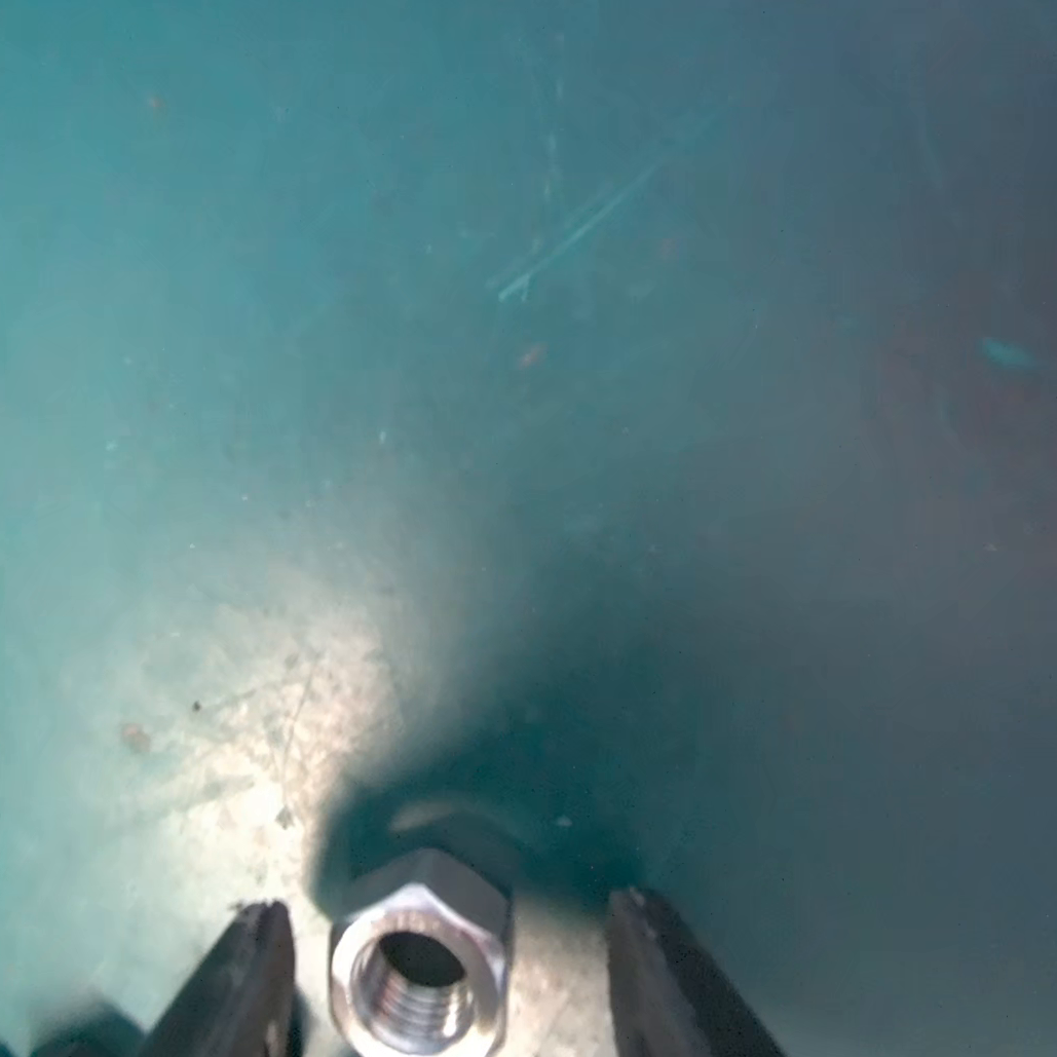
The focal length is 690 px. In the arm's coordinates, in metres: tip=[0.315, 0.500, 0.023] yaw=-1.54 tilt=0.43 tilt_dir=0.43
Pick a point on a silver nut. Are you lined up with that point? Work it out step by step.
Silver nut: at (420, 983)
Going straight down, the gripper lands at: (463, 976)
Offset right in the picture: about -0.006 m
Offset up in the picture: about -0.004 m
Picture right, in the arm's axes = (cos(yaw), sin(yaw)) = (cos(-1.54), sin(-1.54)) = (0.031, -1.000)
Picture up, in the arm's axes = (-sin(yaw), cos(yaw)) = (1.000, 0.031)
Move = offset right * picture right + offset up * picture up = -0.006 * (0.031, -1.000) + (-0.004) * (1.000, 0.031) = (-0.004, 0.006) m
Goal = tip + move = (0.315, 0.500) + (-0.004, 0.006) = (0.311, 0.506) m
Length of the move = sqrt((-0.004)^2 + 0.006^2) = 0.007 m
Lined up (within 0.02 m)? 0.007 < 0.02, so yes
